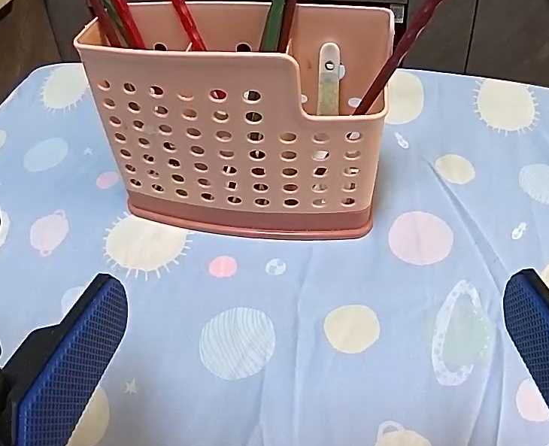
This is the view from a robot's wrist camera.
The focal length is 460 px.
How far is the pale short utensil at (329, 80) to the spot at (173, 321)? Roughly is fine. 18 centimetres
Distance of the pale short utensil at (329, 80) from the lens? Roughly is fine. 28 centimetres
The spot at (62, 180) or the spot at (267, 28): which one is farther away from the camera? the spot at (62, 180)
depth from camera for the spot at (208, 168)
Roughly is fine. 29 centimetres
How far does the camera sit from the spot at (321, 331)? Roughly is fine. 28 centimetres
How far off is the spot at (395, 353) from whoever took this picture? Roughly is fine. 27 centimetres
Work out how far the spot at (417, 194) is from the camera's viewpoint. Roughly is fine. 34 centimetres
Give me the direct distance from the spot at (267, 28) to the spot at (417, 194). Roughly is fine. 17 centimetres
